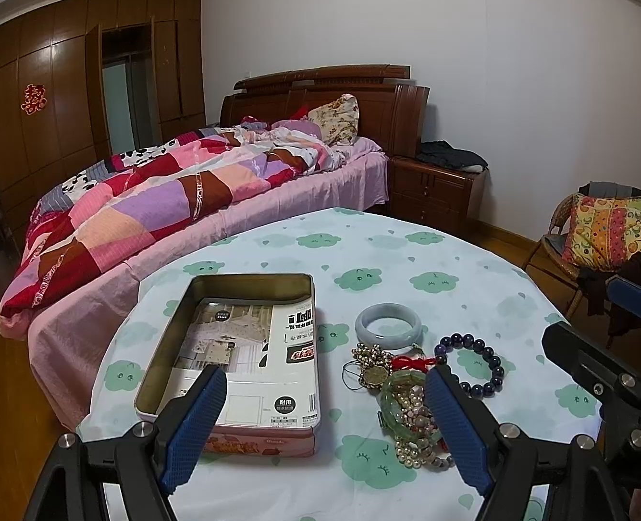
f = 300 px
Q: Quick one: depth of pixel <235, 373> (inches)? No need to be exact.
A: 11 inches
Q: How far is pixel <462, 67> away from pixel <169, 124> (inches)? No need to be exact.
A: 116 inches
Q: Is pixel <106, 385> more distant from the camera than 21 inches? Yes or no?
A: no
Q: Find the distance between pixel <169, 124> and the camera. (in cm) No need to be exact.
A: 280 centimetres
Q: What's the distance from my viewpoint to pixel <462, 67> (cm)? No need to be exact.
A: 140 centimetres
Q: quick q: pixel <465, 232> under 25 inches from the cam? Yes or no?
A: no
